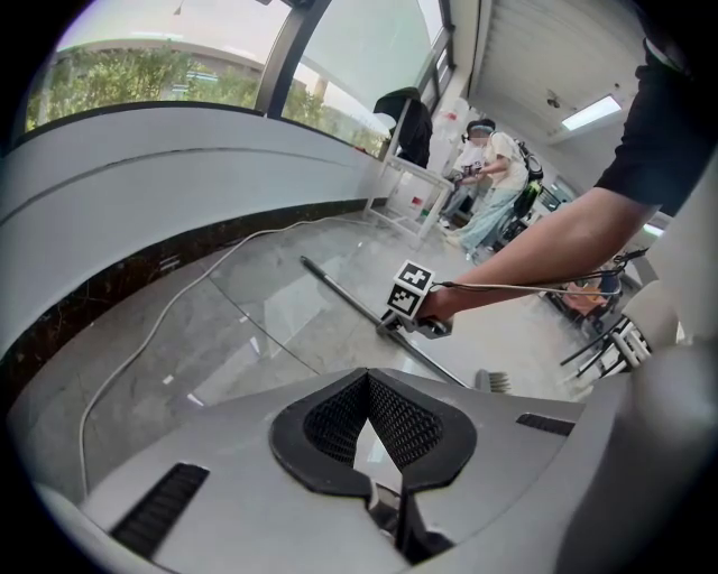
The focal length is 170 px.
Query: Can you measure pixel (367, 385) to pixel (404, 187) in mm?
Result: I get 1448mm.
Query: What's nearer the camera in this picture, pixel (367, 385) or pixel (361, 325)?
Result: The nearer one is pixel (367, 385).
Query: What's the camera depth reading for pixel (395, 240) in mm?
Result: Its depth is about 966mm.
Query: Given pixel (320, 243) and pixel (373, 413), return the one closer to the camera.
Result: Pretty sure it's pixel (373, 413).
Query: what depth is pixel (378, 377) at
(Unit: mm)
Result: Somewhere near 92mm.
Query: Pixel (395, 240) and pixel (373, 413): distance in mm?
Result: Somewhere around 961mm.
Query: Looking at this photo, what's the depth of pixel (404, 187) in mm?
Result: I'd say 1222mm.
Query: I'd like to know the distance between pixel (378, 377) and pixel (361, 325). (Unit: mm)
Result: approx 334mm
